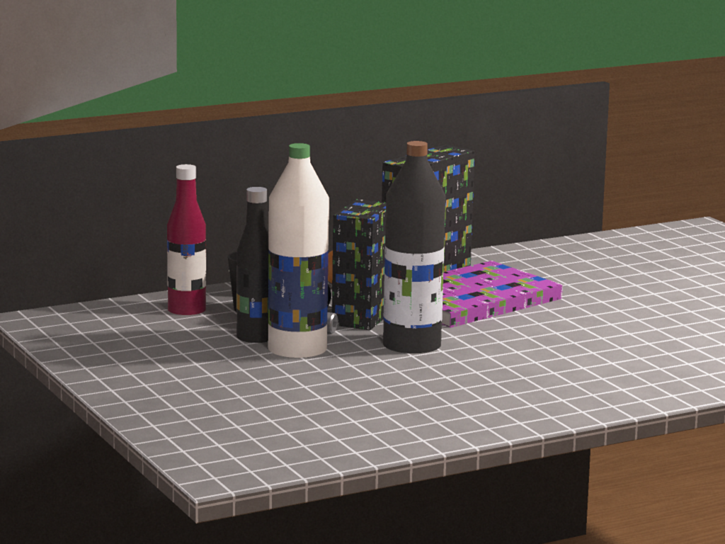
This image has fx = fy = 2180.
How far is the bottle seen at x=414, y=256 to the point at x=186, y=287? Use m.
Answer:
0.40 metres.
Depth of the point at x=236, y=367 from the viewer? Use m.
Answer:
3.17 metres.
i need the depth for the book seen at x=492, y=292
Use m.
Answer:
3.46 metres.
Now find how far the box seen at x=359, y=264 is from the book seen at x=492, y=292. Use m.
Answer:
0.26 metres.
Give me the depth of the box seen at x=359, y=264. Use m.
Answer:
3.32 metres.
Estimate depth: the point at x=452, y=307. Use m.
Answer:
3.39 metres.
Report the point-to-point distance between the point at x=236, y=367 and the point at x=452, y=307. Use m.
Answer:
0.40 metres.
what depth is the bottle seen at x=414, y=256 at
Use m.
Answer:
3.20 metres.
